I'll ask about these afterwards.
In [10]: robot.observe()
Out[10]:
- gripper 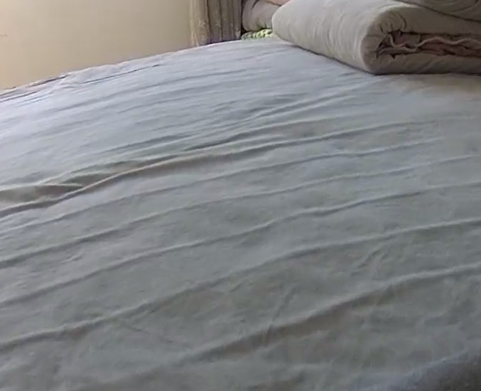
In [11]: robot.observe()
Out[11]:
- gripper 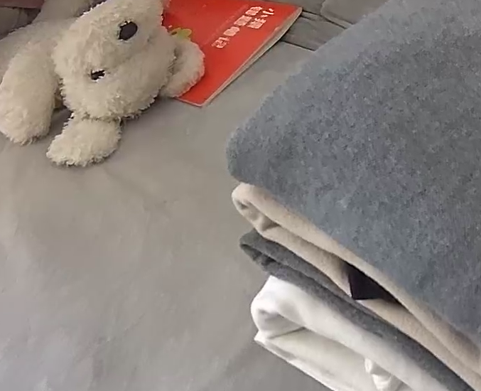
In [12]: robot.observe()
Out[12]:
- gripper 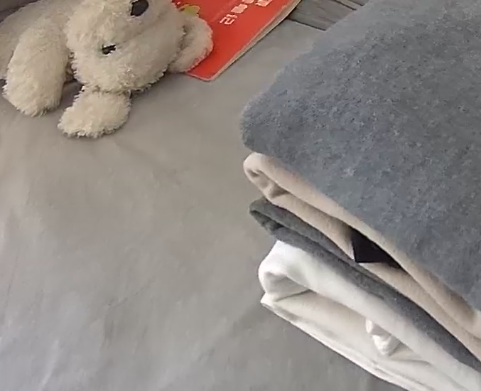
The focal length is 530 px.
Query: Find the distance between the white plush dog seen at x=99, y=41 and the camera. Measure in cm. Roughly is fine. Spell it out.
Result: Forty-eight centimetres
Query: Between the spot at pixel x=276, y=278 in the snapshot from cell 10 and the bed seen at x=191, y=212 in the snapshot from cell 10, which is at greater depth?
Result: The bed seen at x=191, y=212 in the snapshot from cell 10
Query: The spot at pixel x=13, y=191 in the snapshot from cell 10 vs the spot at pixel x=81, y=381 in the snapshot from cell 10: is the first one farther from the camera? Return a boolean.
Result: True
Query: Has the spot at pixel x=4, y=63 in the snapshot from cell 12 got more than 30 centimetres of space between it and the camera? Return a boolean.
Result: True
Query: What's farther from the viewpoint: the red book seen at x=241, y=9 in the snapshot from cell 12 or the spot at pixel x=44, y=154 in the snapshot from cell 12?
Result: The red book seen at x=241, y=9 in the snapshot from cell 12
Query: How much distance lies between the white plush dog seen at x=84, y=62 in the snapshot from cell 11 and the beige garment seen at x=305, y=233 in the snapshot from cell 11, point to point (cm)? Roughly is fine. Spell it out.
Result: Thirty-three centimetres
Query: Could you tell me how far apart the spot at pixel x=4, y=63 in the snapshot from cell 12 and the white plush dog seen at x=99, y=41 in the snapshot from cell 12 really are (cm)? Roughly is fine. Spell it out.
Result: Sixteen centimetres
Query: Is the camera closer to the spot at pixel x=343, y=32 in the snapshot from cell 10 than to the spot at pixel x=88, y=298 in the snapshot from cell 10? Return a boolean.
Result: False
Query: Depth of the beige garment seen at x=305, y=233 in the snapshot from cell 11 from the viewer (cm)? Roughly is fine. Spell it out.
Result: Twenty-three centimetres
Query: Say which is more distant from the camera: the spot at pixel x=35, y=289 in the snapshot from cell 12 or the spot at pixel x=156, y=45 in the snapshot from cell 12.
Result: The spot at pixel x=156, y=45 in the snapshot from cell 12
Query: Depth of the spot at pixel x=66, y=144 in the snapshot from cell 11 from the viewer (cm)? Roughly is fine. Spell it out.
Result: Forty-eight centimetres
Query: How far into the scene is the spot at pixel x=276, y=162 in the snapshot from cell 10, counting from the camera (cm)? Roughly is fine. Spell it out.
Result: Forty-nine centimetres
